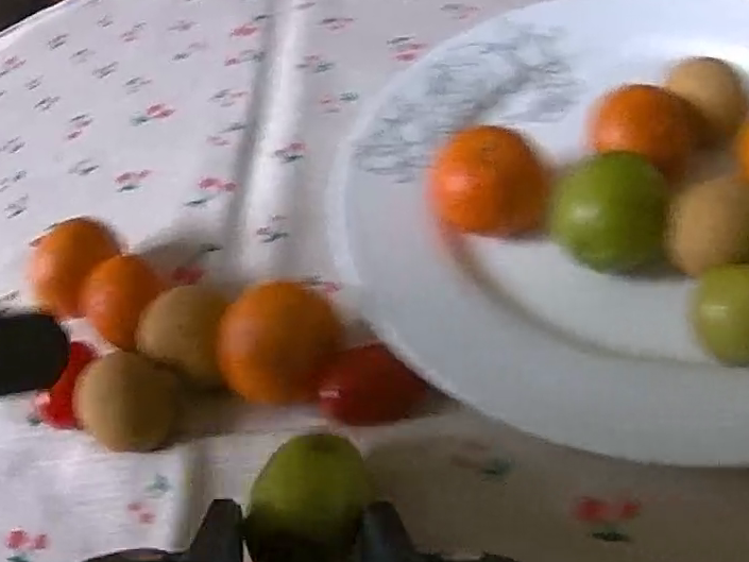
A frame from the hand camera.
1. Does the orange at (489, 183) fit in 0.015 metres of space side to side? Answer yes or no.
no
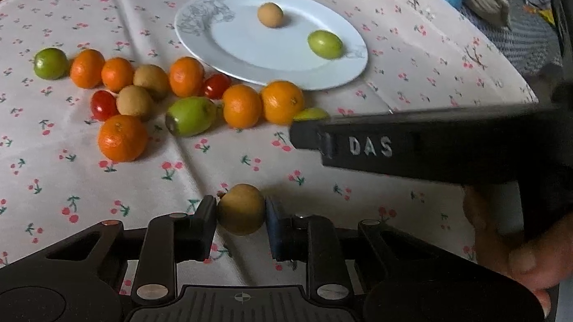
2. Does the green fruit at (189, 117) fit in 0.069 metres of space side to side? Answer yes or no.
yes
